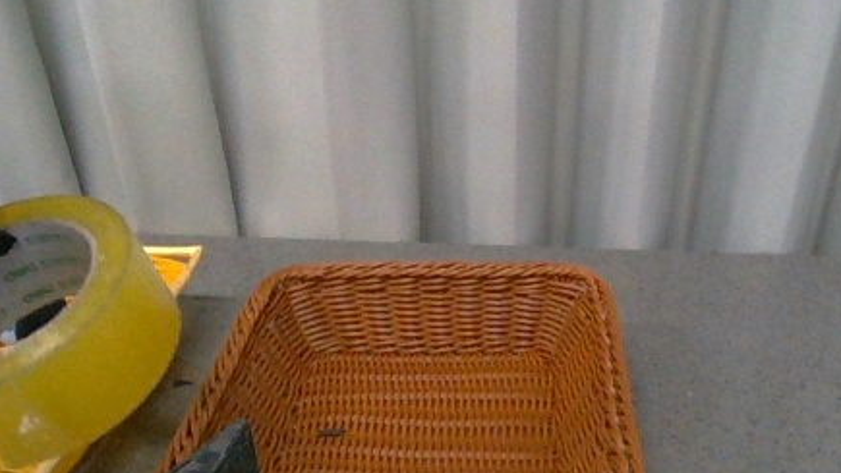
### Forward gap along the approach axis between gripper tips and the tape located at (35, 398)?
~138 mm.

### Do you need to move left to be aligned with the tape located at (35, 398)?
Yes.

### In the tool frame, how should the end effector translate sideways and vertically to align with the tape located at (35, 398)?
173 mm left, 109 mm down.

